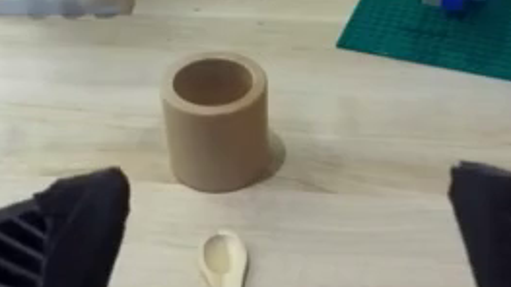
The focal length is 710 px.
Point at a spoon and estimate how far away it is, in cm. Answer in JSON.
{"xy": [226, 260], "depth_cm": 36.4}
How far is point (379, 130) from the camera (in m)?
0.443
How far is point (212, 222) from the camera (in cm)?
38.5
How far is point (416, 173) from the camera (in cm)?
41.3
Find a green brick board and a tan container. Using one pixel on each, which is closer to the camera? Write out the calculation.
Green brick board: at (490, 41), depth: about 51.6 cm
Tan container: at (222, 158), depth: about 38.5 cm
Comparison: 38.5 < 51.6
Answer: tan container
